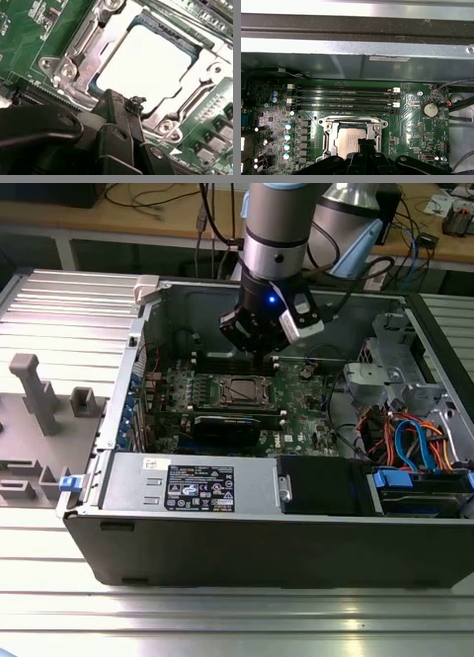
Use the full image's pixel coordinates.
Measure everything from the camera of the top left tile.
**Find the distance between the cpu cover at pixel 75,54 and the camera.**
about 7.6 inches

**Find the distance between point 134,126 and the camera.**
about 5.5 inches

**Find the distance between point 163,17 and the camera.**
about 7.3 inches

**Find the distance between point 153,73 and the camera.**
about 7.7 inches

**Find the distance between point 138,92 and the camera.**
about 7.9 inches

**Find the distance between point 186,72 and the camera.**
about 7.8 inches

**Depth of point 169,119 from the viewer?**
about 8.4 inches

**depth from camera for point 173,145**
about 9.0 inches

